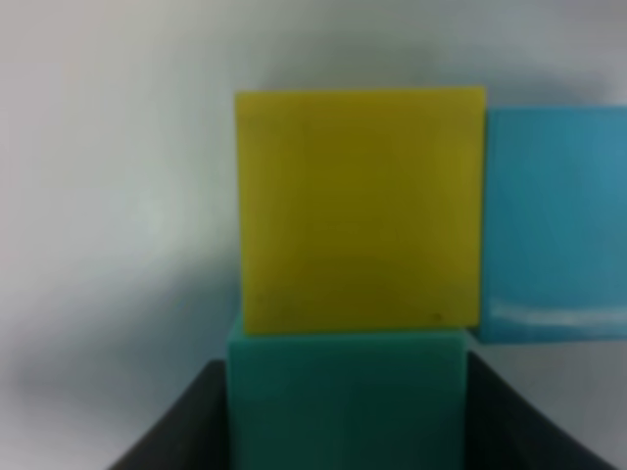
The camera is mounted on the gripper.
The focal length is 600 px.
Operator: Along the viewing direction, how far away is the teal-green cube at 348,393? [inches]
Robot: 4.3 inches
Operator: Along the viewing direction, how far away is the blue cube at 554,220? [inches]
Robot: 4.2 inches
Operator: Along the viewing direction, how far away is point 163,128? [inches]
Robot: 5.3 inches
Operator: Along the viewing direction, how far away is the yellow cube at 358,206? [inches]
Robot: 4.1 inches
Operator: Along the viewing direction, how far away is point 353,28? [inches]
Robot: 5.3 inches
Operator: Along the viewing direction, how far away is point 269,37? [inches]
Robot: 5.2 inches
